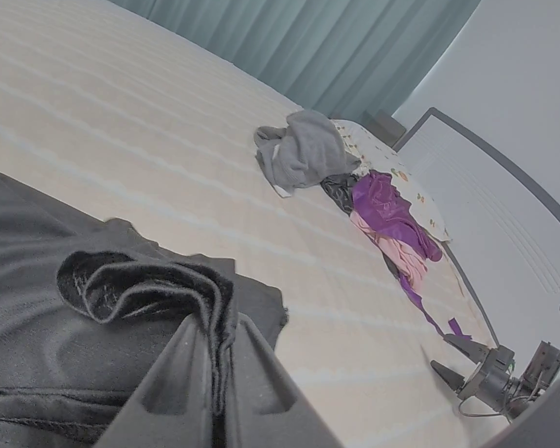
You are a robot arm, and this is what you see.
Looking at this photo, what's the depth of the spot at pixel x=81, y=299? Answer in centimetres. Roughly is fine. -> Somewhere near 12 cm.
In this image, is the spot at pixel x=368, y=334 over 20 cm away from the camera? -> yes
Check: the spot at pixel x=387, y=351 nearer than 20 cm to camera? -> no
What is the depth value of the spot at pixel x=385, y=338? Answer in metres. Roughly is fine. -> Roughly 0.36 m from the viewpoint.
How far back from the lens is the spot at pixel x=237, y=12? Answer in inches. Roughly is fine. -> 43 in from the camera.
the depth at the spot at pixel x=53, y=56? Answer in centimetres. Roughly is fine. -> Maybe 27 cm.
